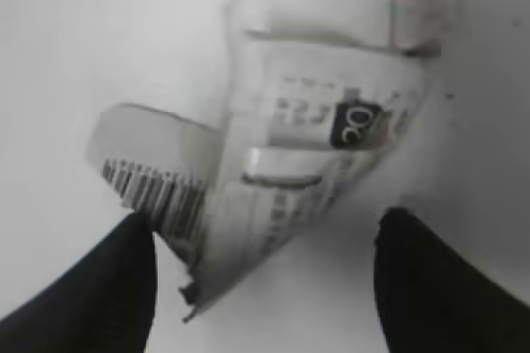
Question: Does the waste paper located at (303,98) lie closer than 0.052 m to the tips of the claw? Reply YES or NO.
Answer: YES

